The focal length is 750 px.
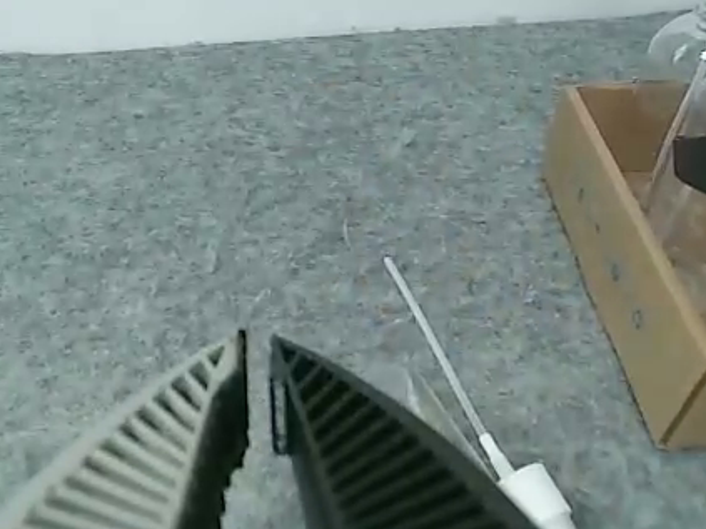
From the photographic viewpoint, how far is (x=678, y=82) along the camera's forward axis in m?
0.312

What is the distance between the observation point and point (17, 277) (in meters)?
0.324

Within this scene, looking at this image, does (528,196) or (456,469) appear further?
(528,196)

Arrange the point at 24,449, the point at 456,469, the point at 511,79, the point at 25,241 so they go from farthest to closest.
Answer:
the point at 511,79, the point at 25,241, the point at 24,449, the point at 456,469

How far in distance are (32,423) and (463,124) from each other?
0.851 feet

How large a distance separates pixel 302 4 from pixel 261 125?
0.102 meters

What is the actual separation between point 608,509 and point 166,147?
265mm

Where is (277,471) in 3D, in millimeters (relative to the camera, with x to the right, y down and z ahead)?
(-26, 72, 267)

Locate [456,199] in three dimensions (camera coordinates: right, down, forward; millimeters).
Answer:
(50, -32, 367)

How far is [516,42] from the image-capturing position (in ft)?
1.547

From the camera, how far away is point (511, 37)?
476 millimetres

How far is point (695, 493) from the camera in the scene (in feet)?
0.880

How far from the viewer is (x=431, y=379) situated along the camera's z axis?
0.295 meters

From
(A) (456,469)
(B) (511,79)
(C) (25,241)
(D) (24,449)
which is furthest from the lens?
(B) (511,79)

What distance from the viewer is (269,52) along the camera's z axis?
45.4 centimetres

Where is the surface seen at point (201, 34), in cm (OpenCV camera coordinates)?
(-9.4, -14.3, 45.9)

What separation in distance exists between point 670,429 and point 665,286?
0.163ft

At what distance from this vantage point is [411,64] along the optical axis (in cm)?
45.0

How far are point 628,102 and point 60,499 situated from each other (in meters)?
0.321

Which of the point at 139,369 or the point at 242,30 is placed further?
the point at 242,30

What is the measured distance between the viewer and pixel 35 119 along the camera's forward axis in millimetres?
402

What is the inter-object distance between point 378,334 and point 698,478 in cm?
12.5
